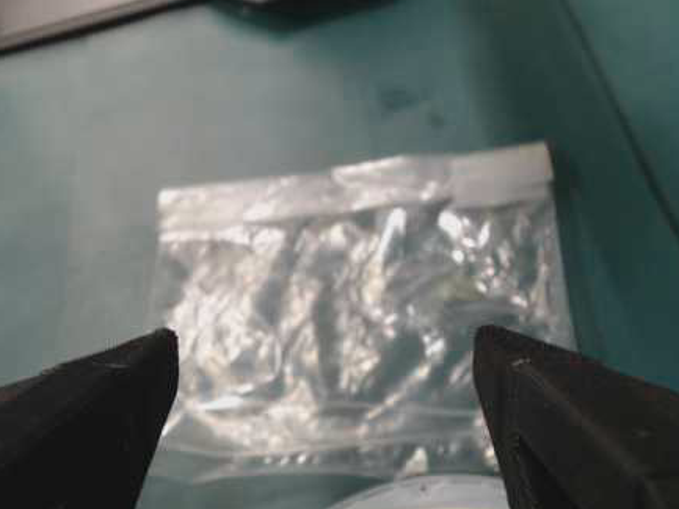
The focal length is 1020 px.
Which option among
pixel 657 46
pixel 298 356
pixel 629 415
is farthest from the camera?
pixel 657 46

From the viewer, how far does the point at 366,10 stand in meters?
0.691

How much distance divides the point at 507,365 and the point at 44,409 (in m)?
0.057

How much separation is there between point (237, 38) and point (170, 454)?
1.090 feet

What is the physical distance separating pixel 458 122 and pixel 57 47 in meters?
0.333

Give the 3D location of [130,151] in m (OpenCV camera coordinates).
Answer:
(-0.133, -0.066, 0.650)

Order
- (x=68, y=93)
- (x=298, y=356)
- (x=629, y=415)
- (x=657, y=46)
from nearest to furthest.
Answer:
1. (x=629, y=415)
2. (x=298, y=356)
3. (x=657, y=46)
4. (x=68, y=93)

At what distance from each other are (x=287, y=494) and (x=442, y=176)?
20.2 centimetres

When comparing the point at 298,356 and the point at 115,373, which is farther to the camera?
the point at 298,356

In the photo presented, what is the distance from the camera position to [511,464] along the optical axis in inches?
5.22

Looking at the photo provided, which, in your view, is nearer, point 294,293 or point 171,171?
point 294,293

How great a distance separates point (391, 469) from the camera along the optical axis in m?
0.448

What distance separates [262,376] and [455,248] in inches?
4.65

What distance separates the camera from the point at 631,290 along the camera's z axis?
0.481 meters

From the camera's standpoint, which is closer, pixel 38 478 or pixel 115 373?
pixel 38 478

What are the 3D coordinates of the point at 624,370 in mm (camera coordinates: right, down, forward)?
(126, 51, 452)

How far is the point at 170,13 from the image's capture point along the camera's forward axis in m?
0.751

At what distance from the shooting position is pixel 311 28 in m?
0.691

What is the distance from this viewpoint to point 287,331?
51.3cm

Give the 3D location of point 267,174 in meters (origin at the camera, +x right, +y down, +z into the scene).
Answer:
(-0.042, -0.047, 0.601)

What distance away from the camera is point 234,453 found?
1.551 ft

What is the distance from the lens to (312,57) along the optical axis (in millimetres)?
670

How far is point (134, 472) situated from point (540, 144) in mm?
450
